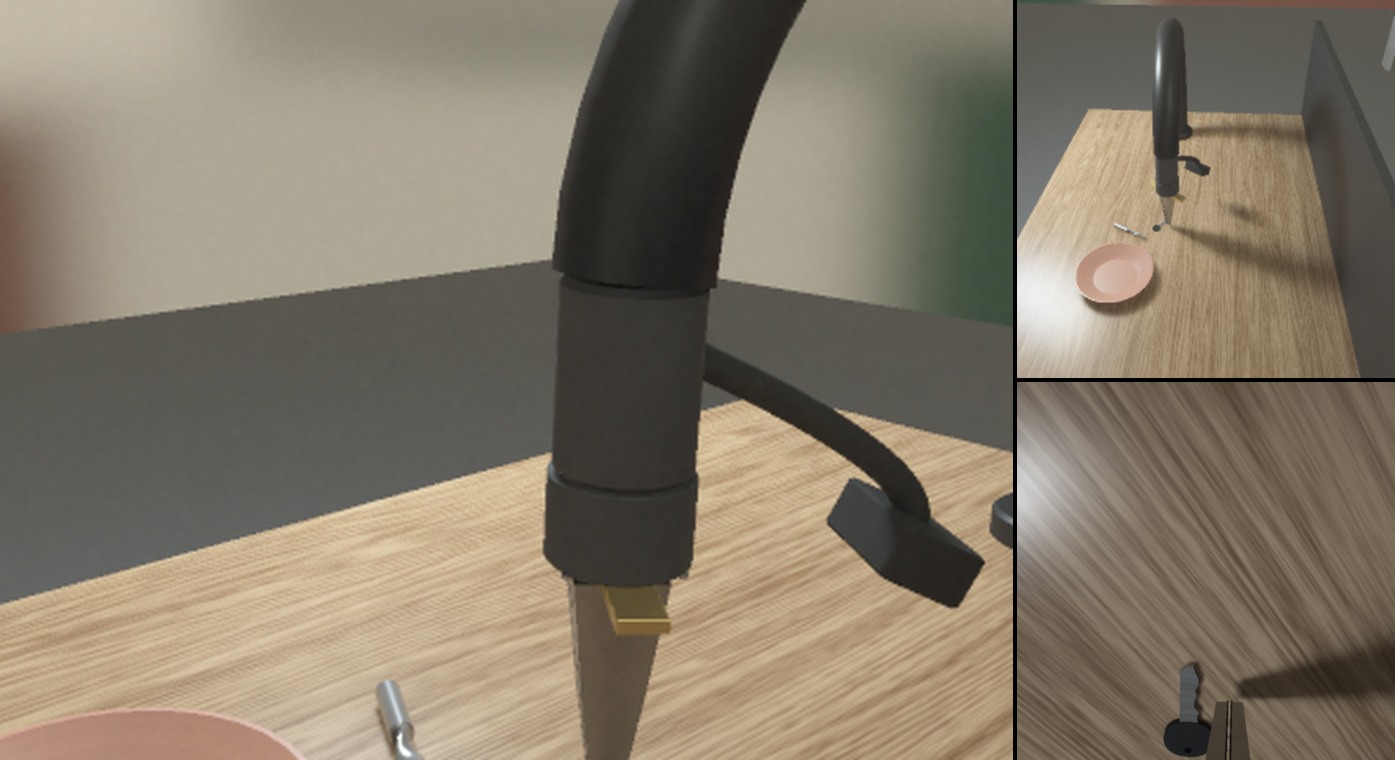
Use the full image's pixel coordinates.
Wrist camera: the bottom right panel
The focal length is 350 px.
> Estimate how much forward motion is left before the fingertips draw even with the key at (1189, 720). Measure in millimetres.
about 7 mm
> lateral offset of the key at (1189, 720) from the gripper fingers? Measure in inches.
0.7 in to the left
